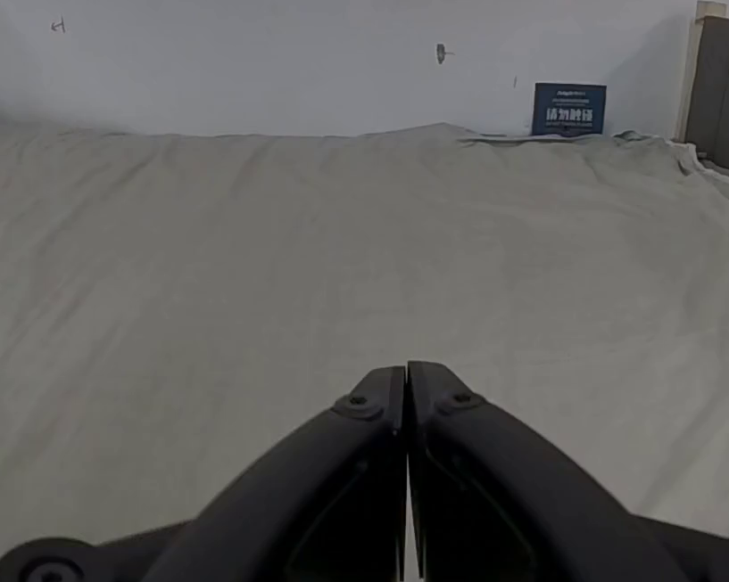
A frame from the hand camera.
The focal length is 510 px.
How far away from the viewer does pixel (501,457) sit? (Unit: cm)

7.7 centimetres, roughly.

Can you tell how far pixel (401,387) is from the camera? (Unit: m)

0.107 metres, roughly.

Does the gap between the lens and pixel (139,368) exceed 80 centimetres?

nope

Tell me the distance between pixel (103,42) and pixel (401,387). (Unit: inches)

Straight line: 51.2 inches.

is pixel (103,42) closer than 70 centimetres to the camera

nope

